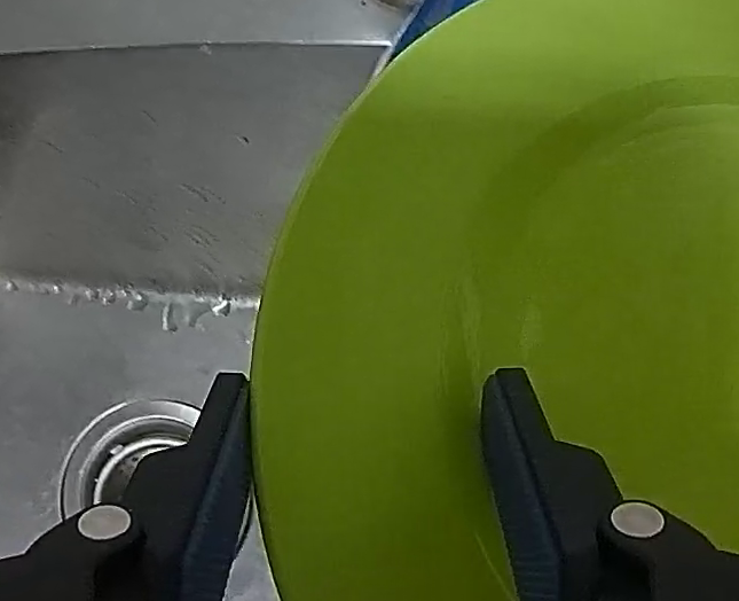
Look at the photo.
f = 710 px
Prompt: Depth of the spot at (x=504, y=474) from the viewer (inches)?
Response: About 3.9 in

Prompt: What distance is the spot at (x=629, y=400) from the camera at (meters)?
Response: About 0.125 m

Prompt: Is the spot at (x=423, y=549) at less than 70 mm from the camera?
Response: Nope

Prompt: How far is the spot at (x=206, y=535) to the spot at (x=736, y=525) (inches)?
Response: About 3.7 in

